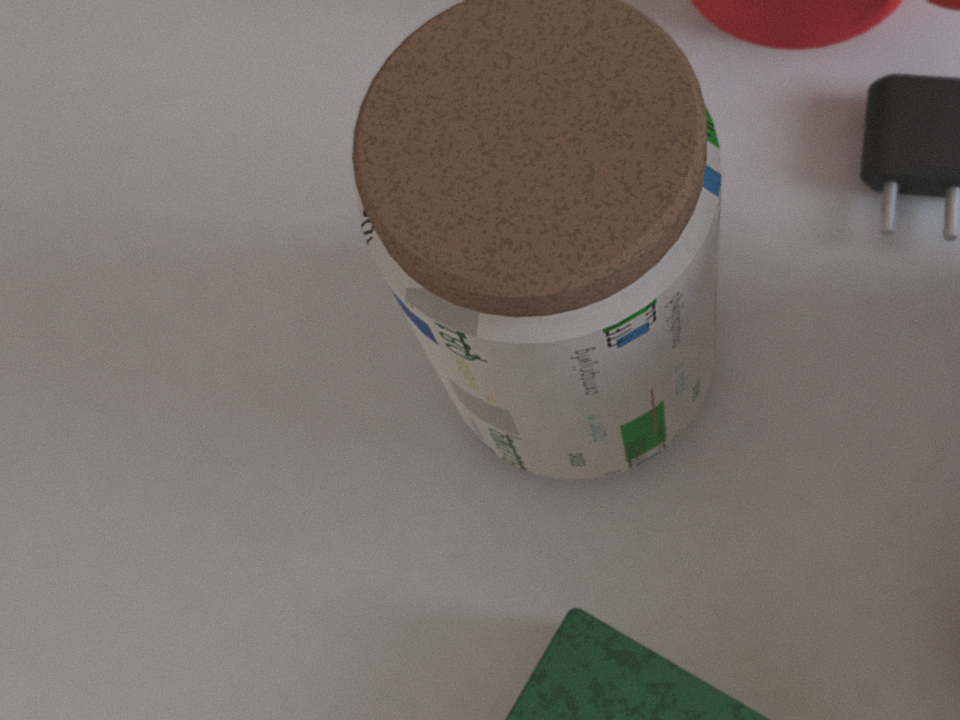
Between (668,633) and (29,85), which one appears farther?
(29,85)

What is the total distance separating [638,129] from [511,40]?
3.8 cm

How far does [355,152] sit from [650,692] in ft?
0.525

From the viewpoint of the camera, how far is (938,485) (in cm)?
36.9

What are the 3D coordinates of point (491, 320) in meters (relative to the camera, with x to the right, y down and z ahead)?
(0.003, -0.009, 0.276)

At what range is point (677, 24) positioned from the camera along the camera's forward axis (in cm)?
44.0

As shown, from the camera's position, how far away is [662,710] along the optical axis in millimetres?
325

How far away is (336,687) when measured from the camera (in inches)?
14.83

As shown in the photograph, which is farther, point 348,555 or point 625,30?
point 348,555

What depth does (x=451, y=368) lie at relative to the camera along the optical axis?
317mm

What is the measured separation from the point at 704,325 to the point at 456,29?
0.334ft

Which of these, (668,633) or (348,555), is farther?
(348,555)

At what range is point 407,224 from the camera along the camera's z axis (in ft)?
0.881

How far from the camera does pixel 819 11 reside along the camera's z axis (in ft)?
1.340

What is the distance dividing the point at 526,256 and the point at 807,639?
0.166 m

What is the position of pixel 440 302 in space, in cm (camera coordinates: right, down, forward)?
(-0.9, -1.3, 27.9)

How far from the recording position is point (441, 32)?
0.285 m
